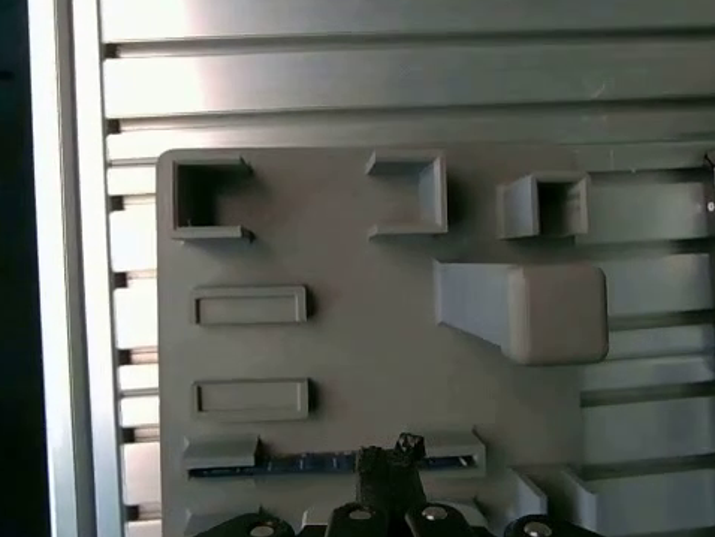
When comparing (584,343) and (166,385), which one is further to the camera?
(166,385)

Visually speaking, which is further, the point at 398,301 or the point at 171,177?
the point at 398,301

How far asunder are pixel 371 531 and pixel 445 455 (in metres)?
0.19

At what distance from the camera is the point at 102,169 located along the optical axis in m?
0.30

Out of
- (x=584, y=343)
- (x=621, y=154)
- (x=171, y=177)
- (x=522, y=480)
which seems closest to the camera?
(x=584, y=343)

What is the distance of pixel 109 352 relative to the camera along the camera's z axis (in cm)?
30.3

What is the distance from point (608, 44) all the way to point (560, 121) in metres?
0.05

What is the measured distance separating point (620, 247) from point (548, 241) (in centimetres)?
4.4

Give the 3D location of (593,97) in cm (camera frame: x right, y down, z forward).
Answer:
(12.9, -9.4, 32.2)

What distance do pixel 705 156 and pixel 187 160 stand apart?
0.907 ft

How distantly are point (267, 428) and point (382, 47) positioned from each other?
20.8 cm

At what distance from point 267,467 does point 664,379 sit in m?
0.22

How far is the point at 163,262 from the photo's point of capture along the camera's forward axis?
299mm

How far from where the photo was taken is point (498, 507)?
31.4cm

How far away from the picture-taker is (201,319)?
291mm

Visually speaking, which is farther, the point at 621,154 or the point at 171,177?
the point at 621,154

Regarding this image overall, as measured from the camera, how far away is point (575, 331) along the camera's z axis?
0.564 feet

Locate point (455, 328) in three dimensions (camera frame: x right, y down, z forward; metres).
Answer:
(0.046, 0.028, 0.281)

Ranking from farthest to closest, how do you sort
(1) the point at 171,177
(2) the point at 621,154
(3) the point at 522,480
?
(2) the point at 621,154 → (3) the point at 522,480 → (1) the point at 171,177

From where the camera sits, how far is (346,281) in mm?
305

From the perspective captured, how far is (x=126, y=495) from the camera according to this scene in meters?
0.30

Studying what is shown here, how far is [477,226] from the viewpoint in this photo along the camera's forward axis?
0.31 metres

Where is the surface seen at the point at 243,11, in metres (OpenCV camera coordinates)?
(-0.061, -0.136, 0.306)
